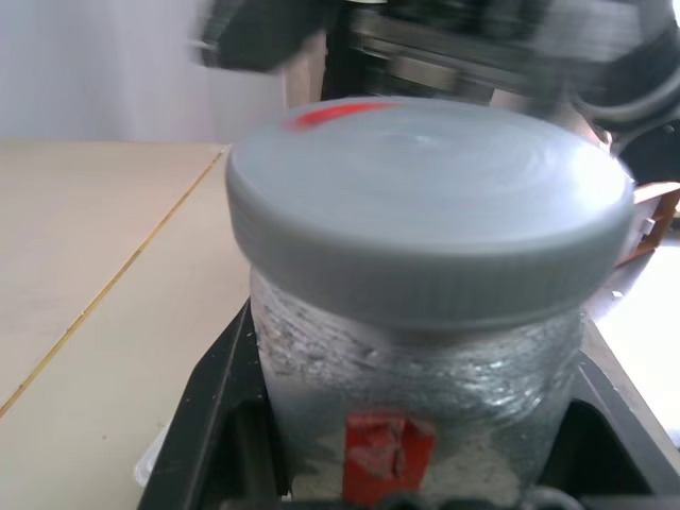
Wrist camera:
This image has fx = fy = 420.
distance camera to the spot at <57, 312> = 0.322 m.
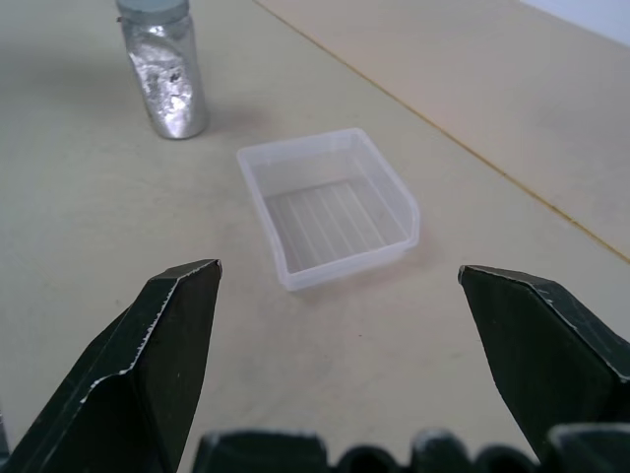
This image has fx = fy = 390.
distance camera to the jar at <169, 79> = 0.303 m.
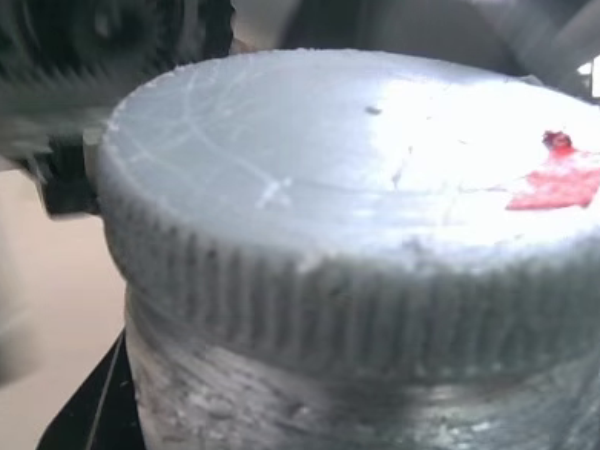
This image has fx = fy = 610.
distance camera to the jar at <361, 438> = 0.053 m.
